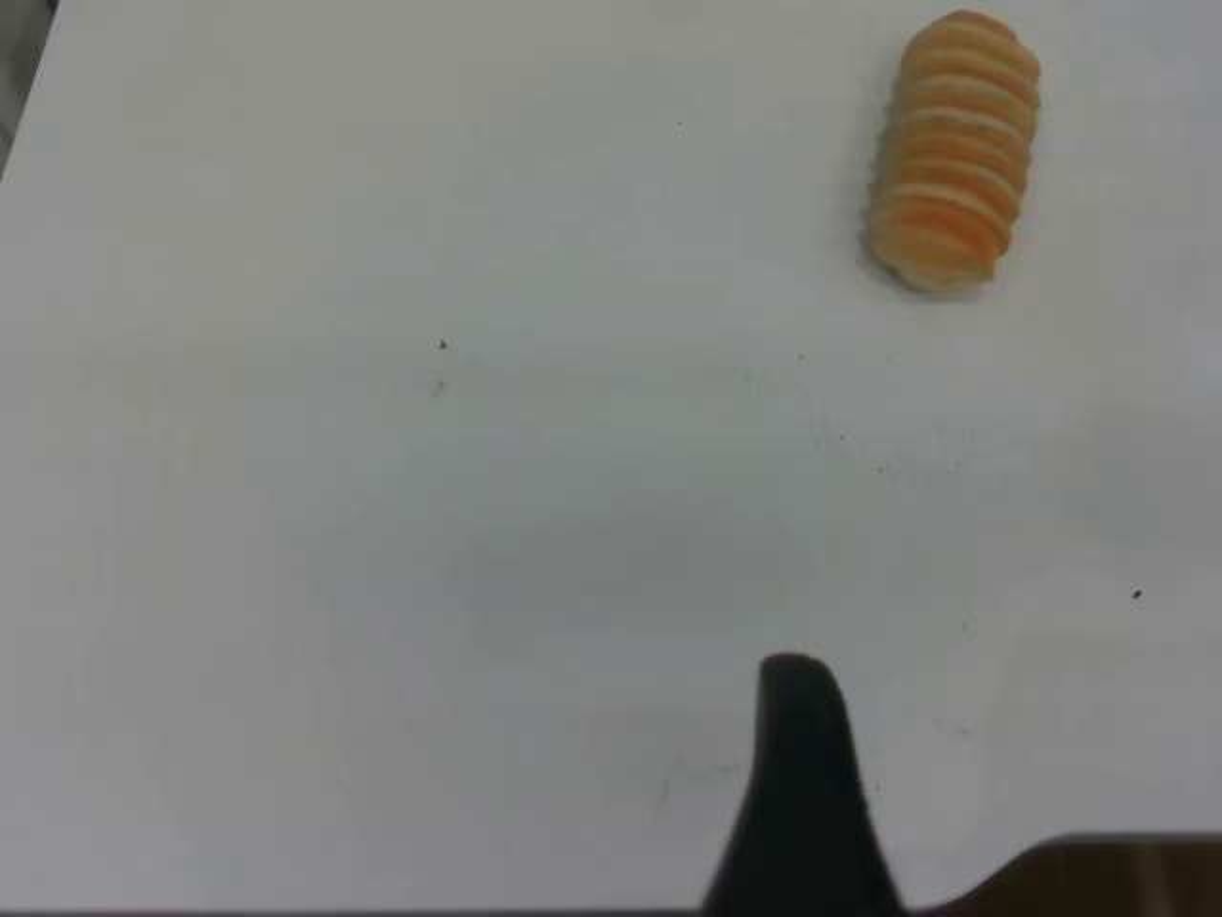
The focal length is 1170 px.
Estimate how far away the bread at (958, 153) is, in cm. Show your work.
Real span ≈ 6.3 cm
Edges: (884, 138), (1026, 167)
Apparent span = √((1026 - 884)² + (167 - 138)²) = 145 px
Depth = focal length × real span / apparent span = 1170 × 6.3 / 145 = 50.8 cm
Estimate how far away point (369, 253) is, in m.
0.52
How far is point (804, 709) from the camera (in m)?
0.11
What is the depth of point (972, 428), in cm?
48.3
